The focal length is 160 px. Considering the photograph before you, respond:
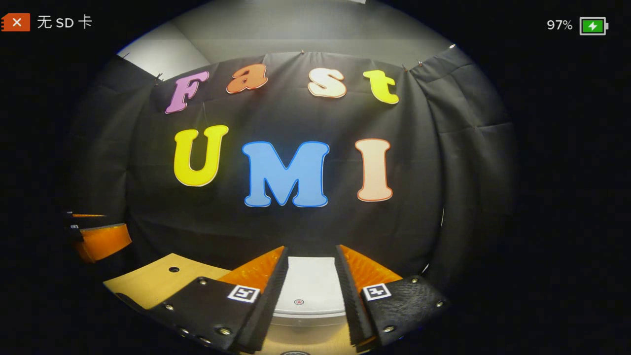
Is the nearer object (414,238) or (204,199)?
(204,199)

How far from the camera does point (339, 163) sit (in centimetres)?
61.0

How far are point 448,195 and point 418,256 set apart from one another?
39.1 cm

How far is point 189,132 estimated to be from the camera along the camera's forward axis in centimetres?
52.0

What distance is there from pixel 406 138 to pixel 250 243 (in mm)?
886

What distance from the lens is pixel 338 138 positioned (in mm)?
606

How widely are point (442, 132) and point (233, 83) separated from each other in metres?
1.099

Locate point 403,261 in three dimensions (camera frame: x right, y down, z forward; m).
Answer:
(0.465, 0.467, 0.620)

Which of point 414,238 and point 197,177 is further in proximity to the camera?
point 414,238

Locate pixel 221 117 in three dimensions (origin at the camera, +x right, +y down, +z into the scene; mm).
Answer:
(-404, -319, 552)

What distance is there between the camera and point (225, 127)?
0.556 m

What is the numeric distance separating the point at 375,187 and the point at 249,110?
648 millimetres

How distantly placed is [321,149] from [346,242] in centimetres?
45.1

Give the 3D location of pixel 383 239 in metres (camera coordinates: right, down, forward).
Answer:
(0.318, 0.302, 0.624)

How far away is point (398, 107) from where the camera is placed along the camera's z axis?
634mm

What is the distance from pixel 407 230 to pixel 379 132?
0.538m

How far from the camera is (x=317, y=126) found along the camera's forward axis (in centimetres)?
59.8

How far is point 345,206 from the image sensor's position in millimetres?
615

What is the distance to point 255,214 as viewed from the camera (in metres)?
0.585

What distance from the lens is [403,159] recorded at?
630mm
